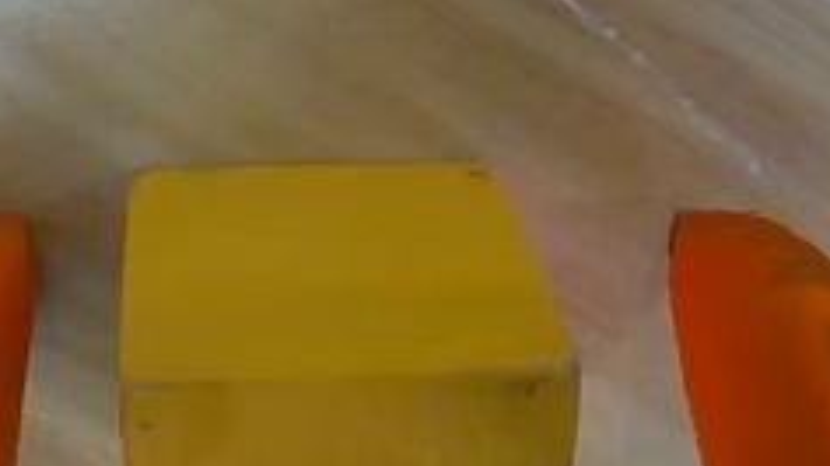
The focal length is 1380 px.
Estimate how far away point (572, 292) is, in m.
0.15
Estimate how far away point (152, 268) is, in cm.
12.7
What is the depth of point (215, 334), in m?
0.12
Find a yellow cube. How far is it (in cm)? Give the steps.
Pixel: (351, 394)
Opposite edges: (124, 385), (576, 385)
Size in the image = 576 - 124 = 452 px
True size: about 3.7 cm
Distance from the camera = focal length * true size / size in the image = 1380 * 3.7 / 452 = 11.3 cm
